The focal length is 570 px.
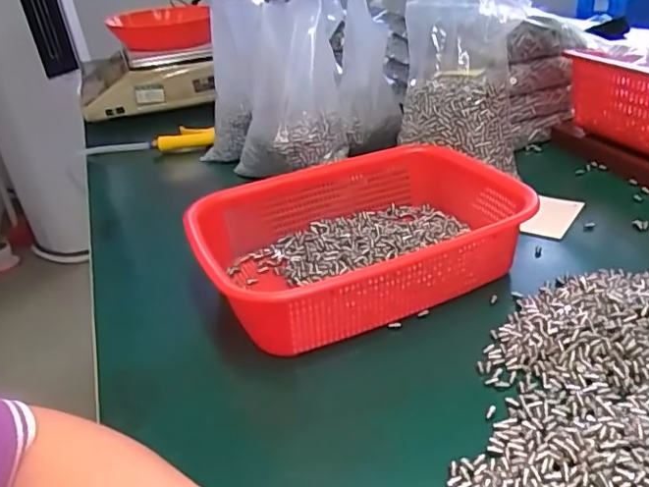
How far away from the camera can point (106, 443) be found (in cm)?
32.6

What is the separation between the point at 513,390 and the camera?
386 millimetres

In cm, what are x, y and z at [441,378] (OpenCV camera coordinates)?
(9.5, 10.9, 45.2)

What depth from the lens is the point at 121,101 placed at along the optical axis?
1.098m

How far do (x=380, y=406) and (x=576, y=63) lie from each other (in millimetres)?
517

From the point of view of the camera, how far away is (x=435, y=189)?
0.615 m

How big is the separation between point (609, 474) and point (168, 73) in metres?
1.026

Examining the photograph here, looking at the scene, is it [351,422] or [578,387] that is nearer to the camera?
[578,387]

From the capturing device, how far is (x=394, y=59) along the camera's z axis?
95.6 cm

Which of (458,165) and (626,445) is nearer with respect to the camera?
(626,445)

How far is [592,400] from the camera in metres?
0.365

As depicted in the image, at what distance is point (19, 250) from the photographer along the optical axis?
8.522ft

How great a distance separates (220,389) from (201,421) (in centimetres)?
2.8

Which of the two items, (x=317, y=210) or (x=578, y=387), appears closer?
(x=578, y=387)

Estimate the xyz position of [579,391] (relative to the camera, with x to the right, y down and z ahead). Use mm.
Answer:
(174, 101, 374)

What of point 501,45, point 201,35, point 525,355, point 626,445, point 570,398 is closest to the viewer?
point 626,445

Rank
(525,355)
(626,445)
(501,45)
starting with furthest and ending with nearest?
1. (501,45)
2. (525,355)
3. (626,445)

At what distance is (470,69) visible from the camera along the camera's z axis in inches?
26.43

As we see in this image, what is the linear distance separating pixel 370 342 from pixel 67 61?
219.3cm

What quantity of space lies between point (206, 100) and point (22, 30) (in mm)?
1595

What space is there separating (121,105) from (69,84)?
1365 millimetres

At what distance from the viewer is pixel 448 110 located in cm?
65.6

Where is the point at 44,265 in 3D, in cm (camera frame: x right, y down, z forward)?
(-121.8, 9.7, 256.6)
